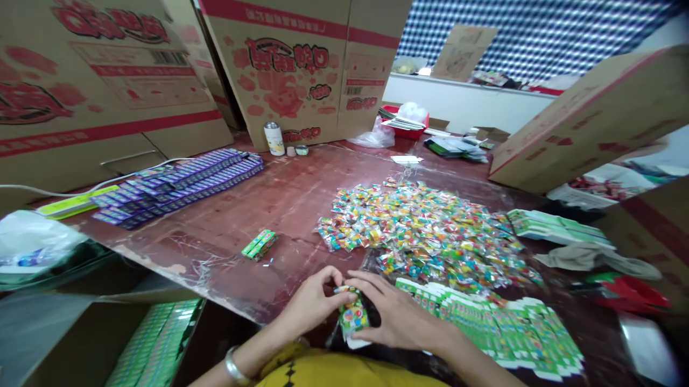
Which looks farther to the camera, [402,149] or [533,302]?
[402,149]

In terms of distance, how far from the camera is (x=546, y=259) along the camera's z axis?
0.524 metres

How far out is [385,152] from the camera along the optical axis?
3.347ft

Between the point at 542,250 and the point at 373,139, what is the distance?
949mm

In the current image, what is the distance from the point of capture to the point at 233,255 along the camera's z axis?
0.431m

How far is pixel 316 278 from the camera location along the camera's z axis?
0.290 meters

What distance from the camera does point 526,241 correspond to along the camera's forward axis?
59.2 cm

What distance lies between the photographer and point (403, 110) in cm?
130.2

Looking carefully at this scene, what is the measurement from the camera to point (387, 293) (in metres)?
0.281

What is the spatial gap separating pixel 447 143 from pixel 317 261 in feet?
3.830

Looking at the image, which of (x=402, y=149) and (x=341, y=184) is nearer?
(x=341, y=184)

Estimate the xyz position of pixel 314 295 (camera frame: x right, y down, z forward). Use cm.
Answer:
(-5.4, 21.9, 27.0)

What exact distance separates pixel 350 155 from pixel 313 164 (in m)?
0.238

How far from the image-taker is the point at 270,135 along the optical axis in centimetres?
74.0

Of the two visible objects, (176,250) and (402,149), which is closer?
(176,250)

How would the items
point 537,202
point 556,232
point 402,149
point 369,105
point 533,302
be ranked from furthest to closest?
point 402,149 > point 369,105 > point 537,202 > point 556,232 > point 533,302

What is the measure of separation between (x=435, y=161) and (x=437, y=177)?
0.738 feet

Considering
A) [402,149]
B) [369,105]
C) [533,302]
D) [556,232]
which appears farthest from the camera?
[402,149]

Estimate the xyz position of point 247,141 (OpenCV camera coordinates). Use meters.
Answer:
(-0.604, -0.402, 1.008)

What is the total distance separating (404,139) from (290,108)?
79.6 cm

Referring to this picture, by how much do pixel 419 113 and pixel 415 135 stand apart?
290 millimetres

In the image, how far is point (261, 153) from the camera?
85.1cm

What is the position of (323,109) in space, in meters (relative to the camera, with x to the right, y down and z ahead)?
(-0.123, -0.551, 0.847)
